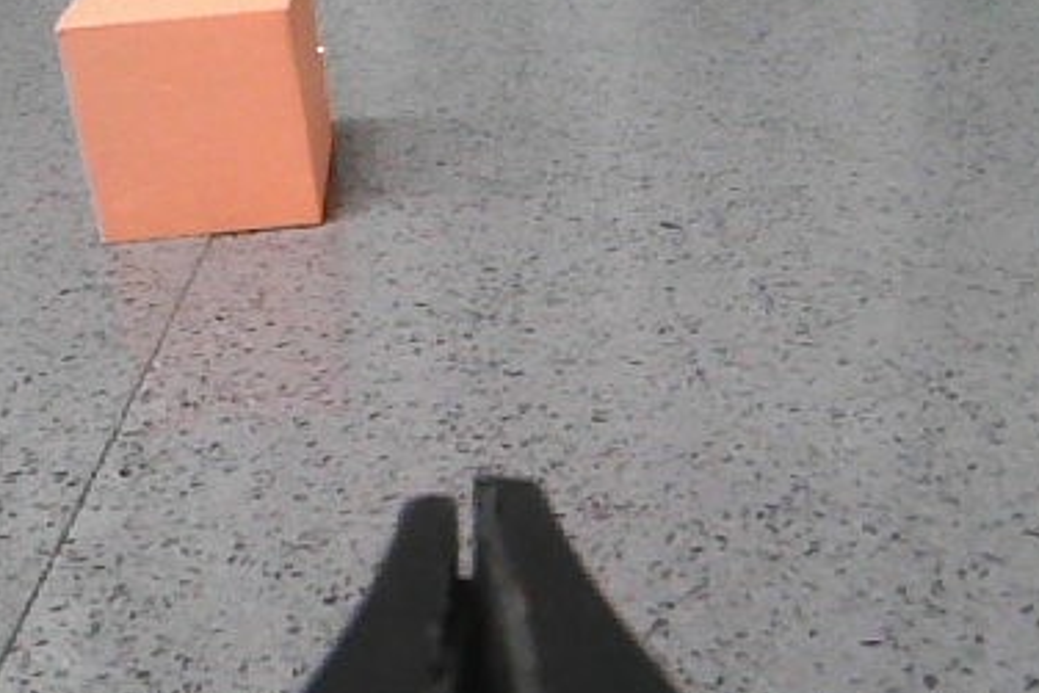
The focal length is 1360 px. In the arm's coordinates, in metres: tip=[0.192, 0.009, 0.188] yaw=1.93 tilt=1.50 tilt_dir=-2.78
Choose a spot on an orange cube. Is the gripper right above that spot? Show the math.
Orange cube: at (197, 89)
Spot straight below the gripper: below the picture
Error right in the picture ~ -0.073 m
Error up in the picture ~ 0.246 m
Picture right, in the arm's axes = (cos(yaw), sin(yaw)) = (cos(1.93), sin(1.93)) = (-0.352, 0.936)
Picture up, in the arm's axes = (-sin(yaw), cos(yaw)) = (-0.936, -0.352)
Move = error right * picture right + error up * picture up = -0.073 * (-0.352, 0.936) + 0.246 * (-0.936, -0.352) = (-0.205, -0.155) m
Target = tip + move = (0.192, 0.009) + (-0.205, -0.155) = (-0.013, -0.146) m
Distance to move = sqrt((-0.205)**2 + (-0.155)**2) = 0.257 m
Lined up (within 0.02 m)? 0.257 >= 0.02, so no
